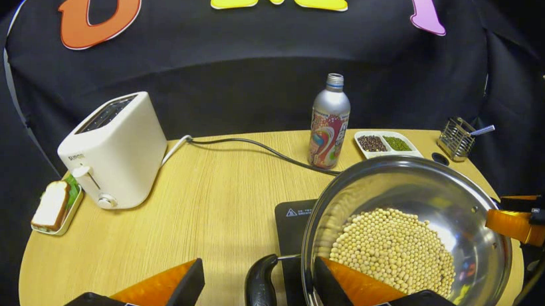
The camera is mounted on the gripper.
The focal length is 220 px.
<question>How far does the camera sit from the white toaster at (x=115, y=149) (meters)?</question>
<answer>0.225 m</answer>
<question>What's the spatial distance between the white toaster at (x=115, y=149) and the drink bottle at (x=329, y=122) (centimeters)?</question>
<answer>29.6 cm</answer>
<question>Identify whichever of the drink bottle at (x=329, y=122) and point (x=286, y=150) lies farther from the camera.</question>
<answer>point (x=286, y=150)</answer>
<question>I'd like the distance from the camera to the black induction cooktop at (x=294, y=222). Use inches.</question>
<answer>8.9 in</answer>
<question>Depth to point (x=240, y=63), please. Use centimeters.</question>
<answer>49.1 cm</answer>
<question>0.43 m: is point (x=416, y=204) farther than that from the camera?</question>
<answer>no</answer>
